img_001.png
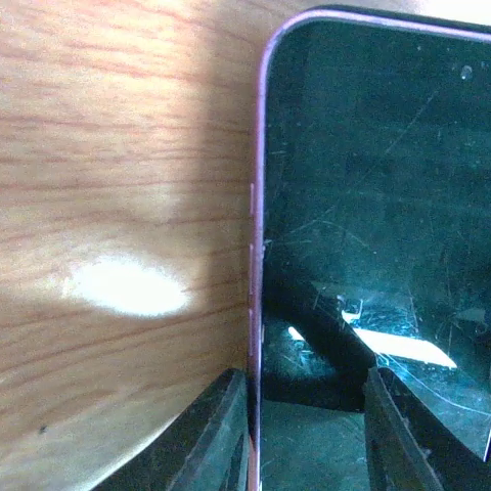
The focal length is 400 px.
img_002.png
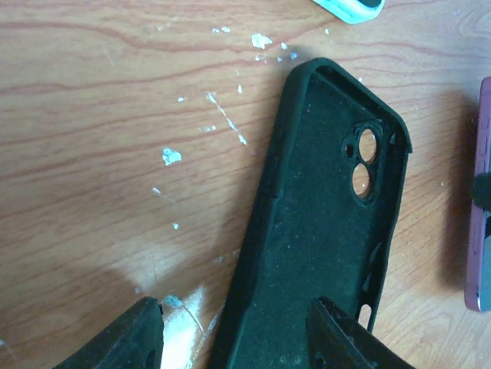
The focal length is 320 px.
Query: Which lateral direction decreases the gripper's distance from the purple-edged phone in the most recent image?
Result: right
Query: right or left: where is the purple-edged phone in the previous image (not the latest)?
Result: right
